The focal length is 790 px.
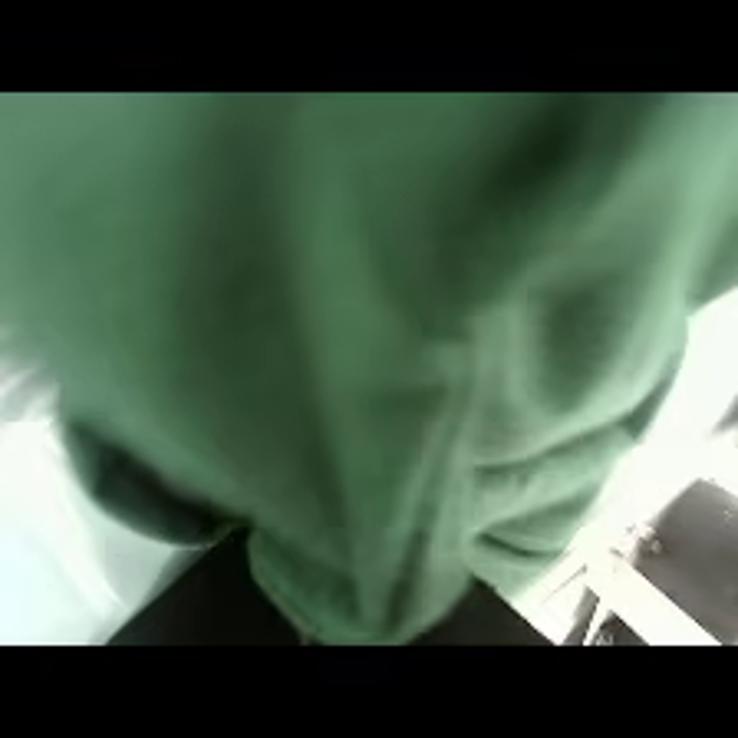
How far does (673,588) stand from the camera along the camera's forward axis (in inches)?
19.84

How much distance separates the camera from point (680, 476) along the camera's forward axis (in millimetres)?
498

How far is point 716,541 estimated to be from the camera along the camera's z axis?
1.734ft

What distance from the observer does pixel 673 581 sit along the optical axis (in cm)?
50.7

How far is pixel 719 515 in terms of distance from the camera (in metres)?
0.544
